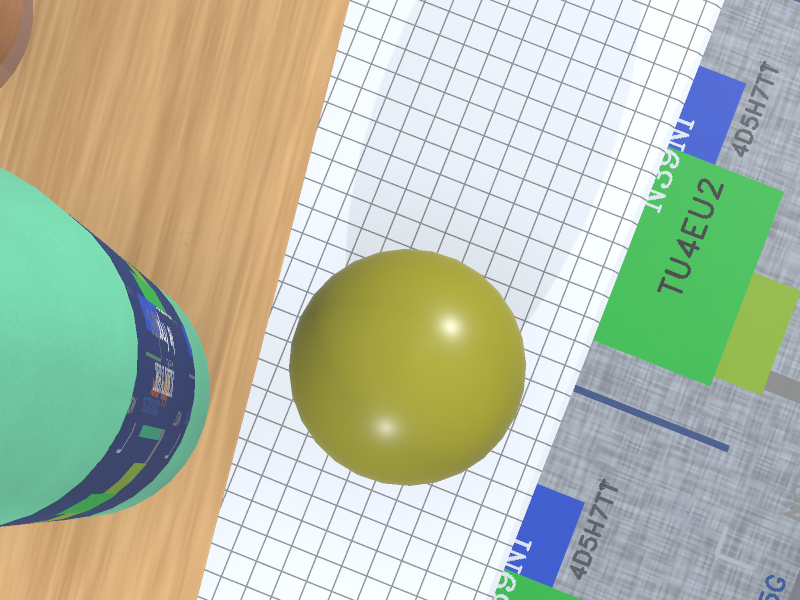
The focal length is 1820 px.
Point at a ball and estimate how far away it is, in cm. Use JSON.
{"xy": [407, 367], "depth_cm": 48.0}
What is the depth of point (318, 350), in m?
0.49
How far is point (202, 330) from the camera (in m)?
0.55
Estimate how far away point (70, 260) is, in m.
0.35
